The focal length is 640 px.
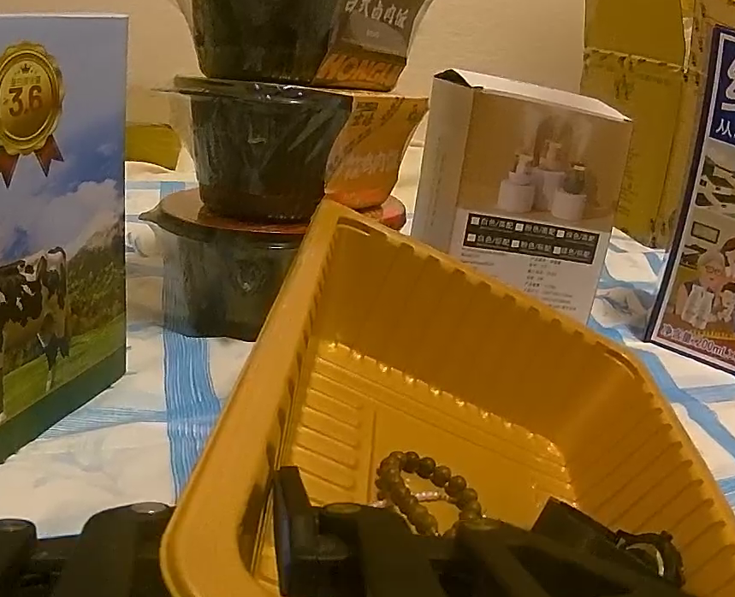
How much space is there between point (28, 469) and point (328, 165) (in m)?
0.24

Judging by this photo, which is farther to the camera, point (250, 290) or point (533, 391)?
point (250, 290)

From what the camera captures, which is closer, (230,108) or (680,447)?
(680,447)

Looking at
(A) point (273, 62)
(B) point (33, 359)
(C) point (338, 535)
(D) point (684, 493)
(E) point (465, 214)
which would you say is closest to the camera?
(C) point (338, 535)

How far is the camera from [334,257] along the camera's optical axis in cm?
31.7

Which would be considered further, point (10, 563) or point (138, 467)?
point (138, 467)

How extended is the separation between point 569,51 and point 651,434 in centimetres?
120.4

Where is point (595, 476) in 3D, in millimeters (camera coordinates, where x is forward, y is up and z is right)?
(312, -91, 123)

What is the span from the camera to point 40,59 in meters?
0.22

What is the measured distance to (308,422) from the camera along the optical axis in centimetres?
25.6

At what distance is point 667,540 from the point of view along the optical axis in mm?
225

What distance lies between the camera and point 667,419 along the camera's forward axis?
28.2 cm

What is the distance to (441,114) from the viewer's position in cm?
46.5

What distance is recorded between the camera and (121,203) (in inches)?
11.95

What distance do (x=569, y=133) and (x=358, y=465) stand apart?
30.2cm

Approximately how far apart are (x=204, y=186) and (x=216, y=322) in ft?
0.29

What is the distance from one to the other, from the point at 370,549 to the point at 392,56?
0.38 metres

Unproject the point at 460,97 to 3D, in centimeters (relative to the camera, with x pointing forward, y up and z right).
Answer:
(43.8, 14.2, 7.0)

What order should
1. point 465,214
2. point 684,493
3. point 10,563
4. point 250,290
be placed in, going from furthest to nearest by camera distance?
point 465,214 → point 250,290 → point 684,493 → point 10,563

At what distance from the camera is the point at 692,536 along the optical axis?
221 mm

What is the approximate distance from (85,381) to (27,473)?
6.6 cm

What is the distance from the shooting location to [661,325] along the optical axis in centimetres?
52.1

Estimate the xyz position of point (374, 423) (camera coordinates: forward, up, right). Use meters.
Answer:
(0.286, -0.056, 0.004)
